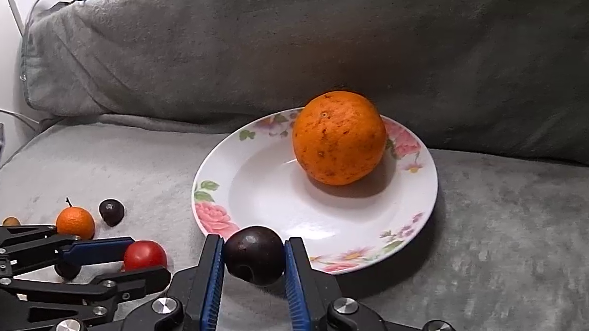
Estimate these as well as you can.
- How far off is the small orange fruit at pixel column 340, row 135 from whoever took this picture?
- Somewhere near 208 millimetres.
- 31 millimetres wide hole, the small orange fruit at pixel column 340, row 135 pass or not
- No.
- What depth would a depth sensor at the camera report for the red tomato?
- Depth: 203 millimetres.
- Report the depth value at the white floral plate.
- Close to 261 millimetres.
